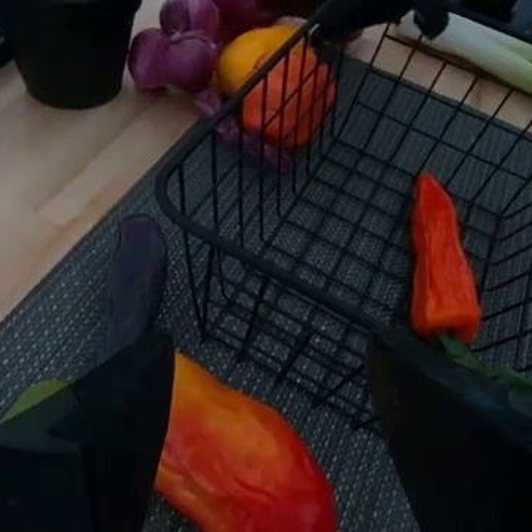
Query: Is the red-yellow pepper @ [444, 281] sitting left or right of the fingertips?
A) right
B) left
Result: A)
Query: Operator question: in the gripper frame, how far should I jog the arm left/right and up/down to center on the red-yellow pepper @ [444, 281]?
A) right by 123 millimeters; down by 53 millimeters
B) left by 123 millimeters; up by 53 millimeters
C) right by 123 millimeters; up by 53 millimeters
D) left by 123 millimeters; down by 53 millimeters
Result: A)
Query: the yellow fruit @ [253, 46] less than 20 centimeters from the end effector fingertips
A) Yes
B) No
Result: B)
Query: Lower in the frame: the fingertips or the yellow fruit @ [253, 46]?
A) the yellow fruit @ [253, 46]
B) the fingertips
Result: B)
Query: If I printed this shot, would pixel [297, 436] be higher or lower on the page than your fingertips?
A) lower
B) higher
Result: A)
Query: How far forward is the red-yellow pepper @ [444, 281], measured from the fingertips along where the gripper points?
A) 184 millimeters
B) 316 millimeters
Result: A)
